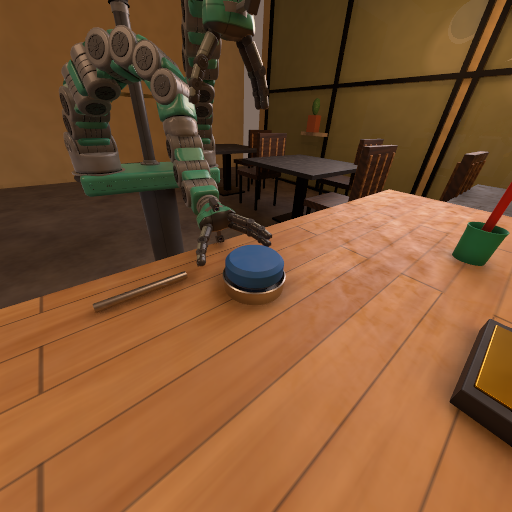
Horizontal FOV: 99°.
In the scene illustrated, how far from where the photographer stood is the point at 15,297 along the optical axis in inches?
57.41

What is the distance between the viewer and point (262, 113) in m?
4.49

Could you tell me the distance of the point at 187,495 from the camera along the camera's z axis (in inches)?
7.62

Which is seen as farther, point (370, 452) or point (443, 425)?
point (443, 425)

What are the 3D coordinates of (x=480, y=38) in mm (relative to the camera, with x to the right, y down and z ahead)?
(2149, -2082, 2098)

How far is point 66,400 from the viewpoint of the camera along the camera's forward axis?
0.25 metres

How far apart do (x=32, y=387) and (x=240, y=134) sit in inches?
245.60

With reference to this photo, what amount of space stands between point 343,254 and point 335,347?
29.7 cm

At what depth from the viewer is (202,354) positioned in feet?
1.02

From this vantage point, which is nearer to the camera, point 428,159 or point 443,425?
point 443,425

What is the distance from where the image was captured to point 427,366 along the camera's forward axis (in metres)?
0.31

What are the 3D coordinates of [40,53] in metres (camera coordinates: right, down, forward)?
(-3.067, -2.882, 3.120)

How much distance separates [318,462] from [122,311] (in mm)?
345

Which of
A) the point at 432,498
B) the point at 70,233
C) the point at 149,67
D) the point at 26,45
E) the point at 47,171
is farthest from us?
the point at 47,171

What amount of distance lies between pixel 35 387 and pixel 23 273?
2.07 metres

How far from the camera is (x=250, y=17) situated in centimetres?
37.3

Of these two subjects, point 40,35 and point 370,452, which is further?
point 40,35

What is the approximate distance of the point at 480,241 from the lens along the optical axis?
520mm

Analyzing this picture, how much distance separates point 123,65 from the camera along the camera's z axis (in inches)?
22.60

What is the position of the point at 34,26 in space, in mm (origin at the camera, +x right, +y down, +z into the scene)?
(-3025, -3135, 2994)

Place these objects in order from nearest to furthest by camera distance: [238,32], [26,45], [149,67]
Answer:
1. [238,32]
2. [149,67]
3. [26,45]

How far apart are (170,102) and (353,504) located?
788 millimetres

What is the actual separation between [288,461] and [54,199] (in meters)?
4.22
